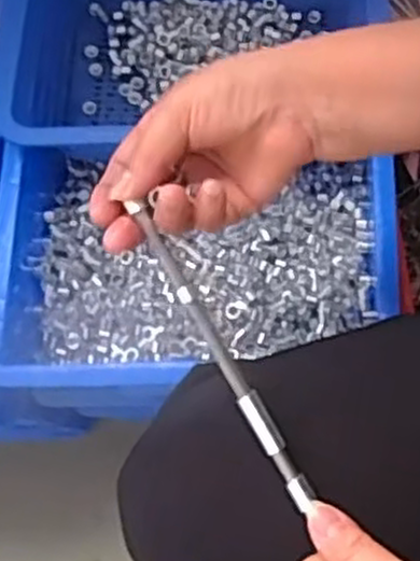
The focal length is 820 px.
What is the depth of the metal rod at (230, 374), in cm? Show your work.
Edge pixels: (133, 200), (311, 510)
True span ≈ 18.8 cm
Span in the image = √((311 − 133)² + (510 − 200)²) = 357 px
Depth = focal length × true span / span in the image = 820 × 18.8 / 357 = 43.2 cm
